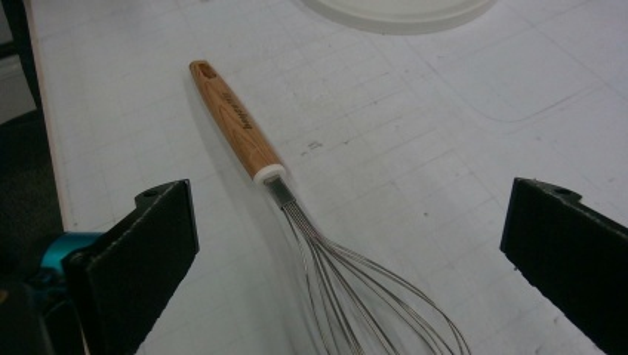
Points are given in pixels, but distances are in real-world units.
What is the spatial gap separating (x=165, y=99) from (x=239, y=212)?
0.363ft

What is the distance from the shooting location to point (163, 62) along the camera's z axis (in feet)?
0.838

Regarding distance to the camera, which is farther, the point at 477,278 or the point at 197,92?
the point at 197,92

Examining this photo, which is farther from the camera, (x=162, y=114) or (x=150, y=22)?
(x=150, y=22)

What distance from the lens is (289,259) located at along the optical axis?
179mm

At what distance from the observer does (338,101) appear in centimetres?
22.9

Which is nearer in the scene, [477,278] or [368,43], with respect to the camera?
[477,278]

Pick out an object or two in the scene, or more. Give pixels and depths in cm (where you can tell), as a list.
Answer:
- wires (356, 289)
- handle (234, 123): 20.0 cm

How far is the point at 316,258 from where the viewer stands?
17.9 centimetres

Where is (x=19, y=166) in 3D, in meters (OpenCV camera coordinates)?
(-0.278, -0.010, 0.303)

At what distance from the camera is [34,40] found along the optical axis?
275 millimetres

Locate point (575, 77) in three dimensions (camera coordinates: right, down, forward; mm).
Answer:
(189, -72, 230)

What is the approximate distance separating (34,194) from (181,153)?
185mm

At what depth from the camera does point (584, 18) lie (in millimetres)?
258

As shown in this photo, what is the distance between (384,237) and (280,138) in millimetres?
93

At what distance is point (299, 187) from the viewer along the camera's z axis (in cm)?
19.9

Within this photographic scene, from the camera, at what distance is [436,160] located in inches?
8.02

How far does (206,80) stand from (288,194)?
102mm
